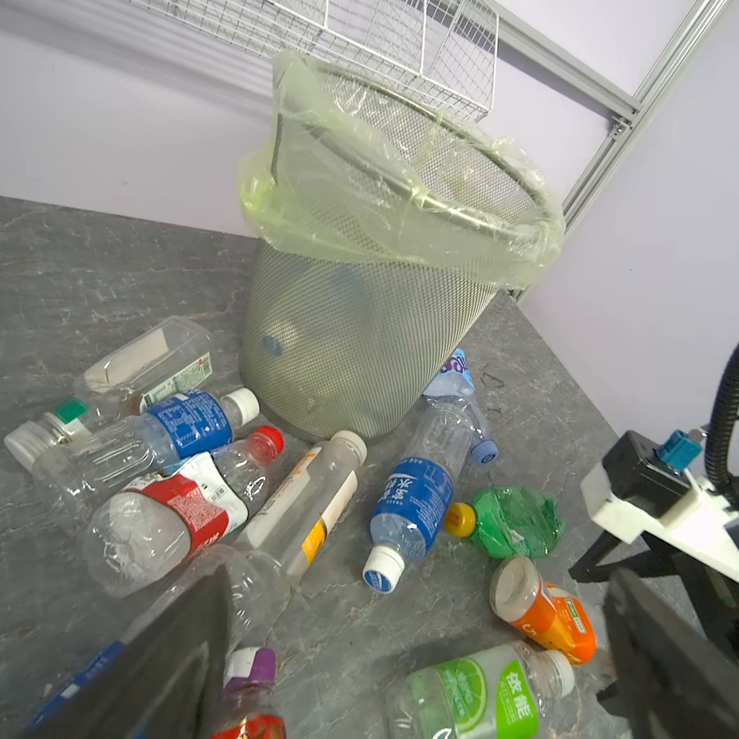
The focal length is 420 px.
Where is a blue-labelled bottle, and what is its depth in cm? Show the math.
Location: (419, 488)
Endpoints: (385, 484), (446, 510)
Span in the image = sqrt((446 - 385)^2 + (510 - 484)^2) = 66 px
Real span ≈ 6.2 cm
Distance from the camera = focal length * real span / span in the image = 420 * 6.2 / 66 = 39.5 cm
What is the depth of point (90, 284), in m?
0.46
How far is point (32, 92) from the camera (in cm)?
45.4
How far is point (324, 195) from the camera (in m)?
0.28
